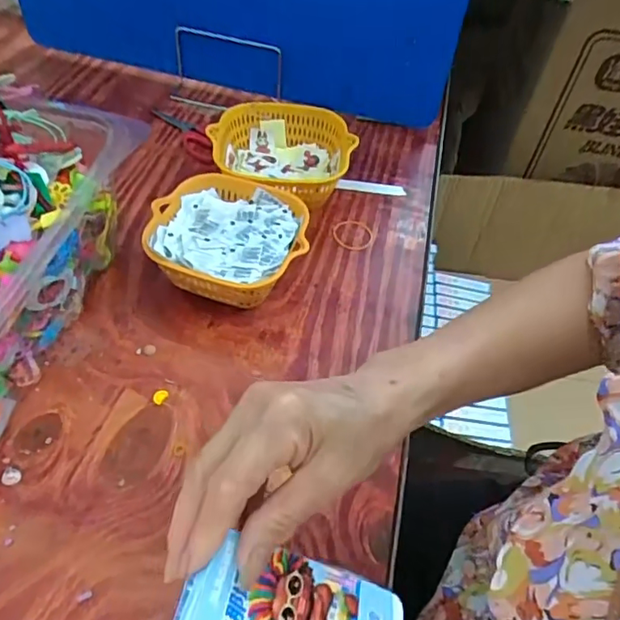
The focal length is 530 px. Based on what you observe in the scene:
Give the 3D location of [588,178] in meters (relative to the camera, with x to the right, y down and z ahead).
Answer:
(0.468, -0.221, 0.895)

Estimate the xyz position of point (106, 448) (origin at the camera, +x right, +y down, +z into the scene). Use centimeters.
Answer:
(-16.0, 10.9, 42.0)

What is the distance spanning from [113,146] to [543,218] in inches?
27.37

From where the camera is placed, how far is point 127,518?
1.266 ft

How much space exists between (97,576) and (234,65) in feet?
2.174

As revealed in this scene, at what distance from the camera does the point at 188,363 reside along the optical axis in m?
0.474

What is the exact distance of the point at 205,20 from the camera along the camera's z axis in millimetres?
659

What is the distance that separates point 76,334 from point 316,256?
0.804 ft

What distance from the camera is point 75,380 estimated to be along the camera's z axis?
45.3 centimetres

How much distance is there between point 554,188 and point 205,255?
622 millimetres

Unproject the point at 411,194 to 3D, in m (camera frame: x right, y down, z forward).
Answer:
(0.124, -0.141, 0.653)

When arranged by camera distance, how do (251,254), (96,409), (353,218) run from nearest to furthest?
(96,409) < (251,254) < (353,218)

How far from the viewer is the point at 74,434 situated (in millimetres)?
425

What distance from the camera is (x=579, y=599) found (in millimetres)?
230

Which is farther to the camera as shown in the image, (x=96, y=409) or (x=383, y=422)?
(x=96, y=409)

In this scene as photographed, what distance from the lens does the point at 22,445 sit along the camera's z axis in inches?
16.30

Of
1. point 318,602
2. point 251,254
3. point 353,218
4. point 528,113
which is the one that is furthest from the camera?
point 528,113

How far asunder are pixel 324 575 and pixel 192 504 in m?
0.082

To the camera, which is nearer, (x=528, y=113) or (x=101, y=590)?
(x=101, y=590)

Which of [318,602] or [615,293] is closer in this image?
[318,602]

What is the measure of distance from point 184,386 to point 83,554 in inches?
5.78

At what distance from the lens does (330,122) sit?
0.631 metres

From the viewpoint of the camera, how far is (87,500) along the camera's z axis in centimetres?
39.1
